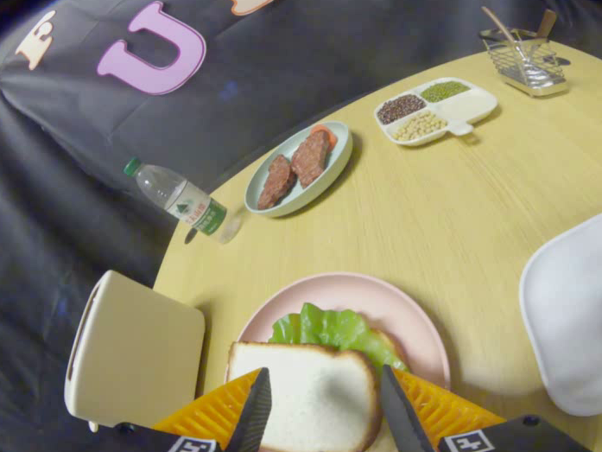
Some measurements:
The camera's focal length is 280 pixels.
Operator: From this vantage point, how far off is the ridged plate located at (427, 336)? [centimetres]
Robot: about 16.7 cm
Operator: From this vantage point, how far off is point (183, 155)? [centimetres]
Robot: about 76.5 cm
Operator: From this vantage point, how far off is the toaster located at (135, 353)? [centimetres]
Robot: about 25.0 cm
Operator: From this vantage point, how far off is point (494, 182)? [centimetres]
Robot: about 22.3 cm
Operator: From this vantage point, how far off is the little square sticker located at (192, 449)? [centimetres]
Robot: about 5.1 cm
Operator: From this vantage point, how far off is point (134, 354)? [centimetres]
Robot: about 24.9 cm
